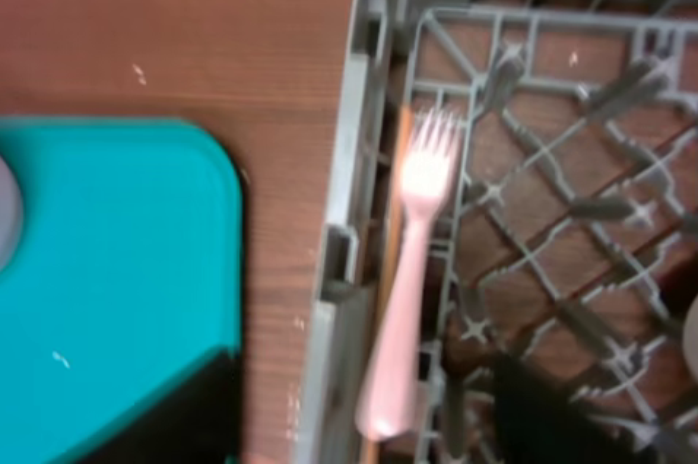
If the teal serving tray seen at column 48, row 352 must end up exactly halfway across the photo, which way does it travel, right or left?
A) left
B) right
B
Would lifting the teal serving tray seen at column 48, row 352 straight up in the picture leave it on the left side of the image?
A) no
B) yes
B
